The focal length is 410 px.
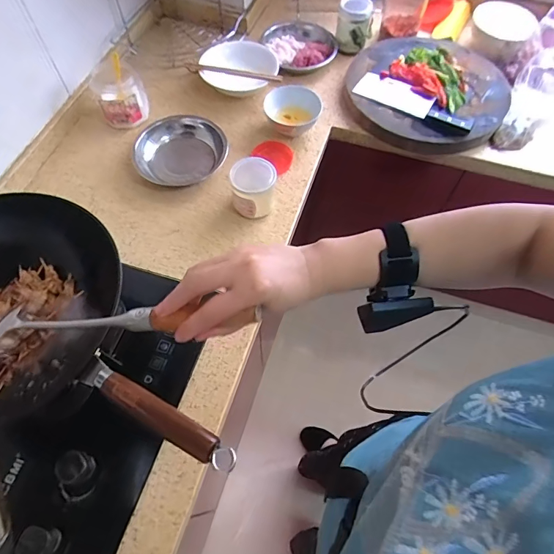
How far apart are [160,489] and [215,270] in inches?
16.52

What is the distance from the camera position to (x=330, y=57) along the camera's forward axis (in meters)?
1.066

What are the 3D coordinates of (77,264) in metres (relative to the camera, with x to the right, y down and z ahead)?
(-0.302, -0.019, 0.618)

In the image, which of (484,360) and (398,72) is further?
(484,360)

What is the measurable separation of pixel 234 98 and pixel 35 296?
26.05 inches

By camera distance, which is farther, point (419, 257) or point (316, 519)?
point (316, 519)

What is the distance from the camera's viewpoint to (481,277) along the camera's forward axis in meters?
0.389

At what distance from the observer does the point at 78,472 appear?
21.64 inches

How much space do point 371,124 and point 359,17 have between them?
0.335 m

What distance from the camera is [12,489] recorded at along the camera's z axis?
582 mm

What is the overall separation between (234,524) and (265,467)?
0.601 feet

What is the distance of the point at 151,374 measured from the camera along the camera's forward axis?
2.214ft

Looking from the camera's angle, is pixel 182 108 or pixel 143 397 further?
pixel 182 108

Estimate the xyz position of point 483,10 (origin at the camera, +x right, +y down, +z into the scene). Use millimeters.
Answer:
(557, -719, 1104)

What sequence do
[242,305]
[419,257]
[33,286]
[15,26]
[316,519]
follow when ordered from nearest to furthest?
[242,305]
[419,257]
[33,286]
[15,26]
[316,519]

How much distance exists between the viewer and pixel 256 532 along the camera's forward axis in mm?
1255

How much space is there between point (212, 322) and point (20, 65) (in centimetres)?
78.0

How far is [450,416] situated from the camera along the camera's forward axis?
0.950ft

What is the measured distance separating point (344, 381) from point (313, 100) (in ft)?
2.879

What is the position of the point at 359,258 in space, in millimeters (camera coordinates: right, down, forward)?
(77, -17, 382)

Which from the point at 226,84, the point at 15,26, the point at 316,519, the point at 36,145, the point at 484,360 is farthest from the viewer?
the point at 316,519

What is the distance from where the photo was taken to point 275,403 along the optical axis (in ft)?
4.473

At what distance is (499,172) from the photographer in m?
0.949
